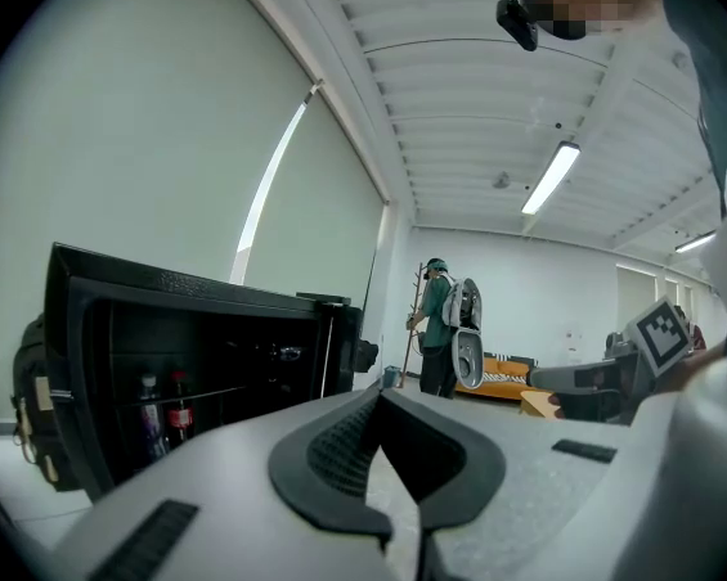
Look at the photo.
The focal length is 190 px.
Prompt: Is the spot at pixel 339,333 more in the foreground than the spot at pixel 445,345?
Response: yes

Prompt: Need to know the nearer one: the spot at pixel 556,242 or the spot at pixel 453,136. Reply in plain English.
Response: The nearer one is the spot at pixel 453,136.

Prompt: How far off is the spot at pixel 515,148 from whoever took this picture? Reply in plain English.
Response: 1.4 metres or so.

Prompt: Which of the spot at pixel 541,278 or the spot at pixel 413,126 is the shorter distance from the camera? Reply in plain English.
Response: The closer one is the spot at pixel 413,126.

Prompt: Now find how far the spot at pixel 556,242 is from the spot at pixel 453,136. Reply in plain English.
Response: About 2.7 metres, straight-line.

